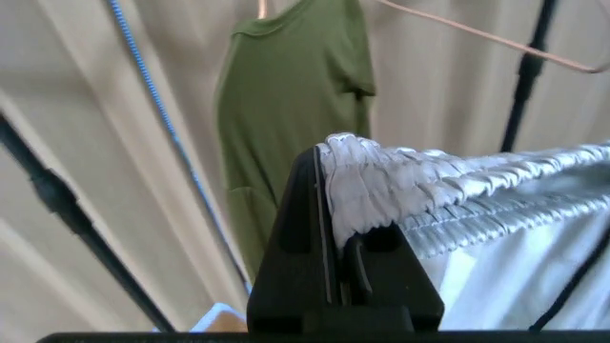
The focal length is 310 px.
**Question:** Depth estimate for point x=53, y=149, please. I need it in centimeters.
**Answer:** 59.6 centimeters.

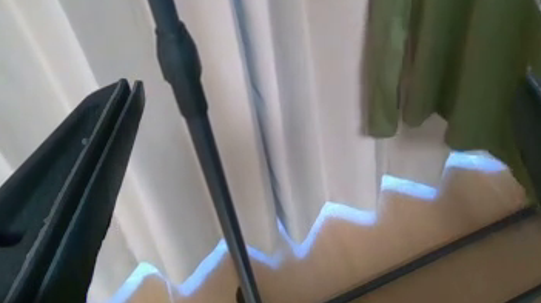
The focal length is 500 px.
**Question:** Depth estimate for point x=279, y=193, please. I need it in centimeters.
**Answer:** 103.0 centimeters.

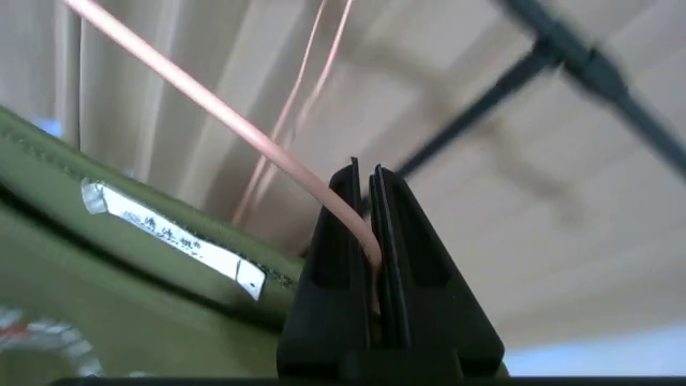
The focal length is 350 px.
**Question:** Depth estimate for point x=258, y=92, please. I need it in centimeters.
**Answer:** 74.9 centimeters.

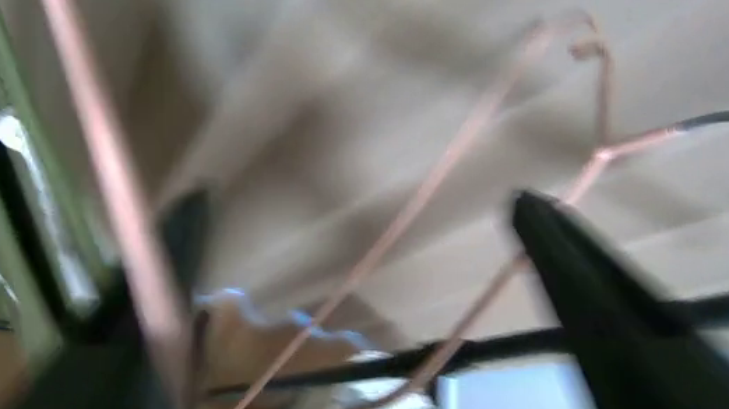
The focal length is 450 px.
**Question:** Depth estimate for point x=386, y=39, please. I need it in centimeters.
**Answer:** 48.2 centimeters.

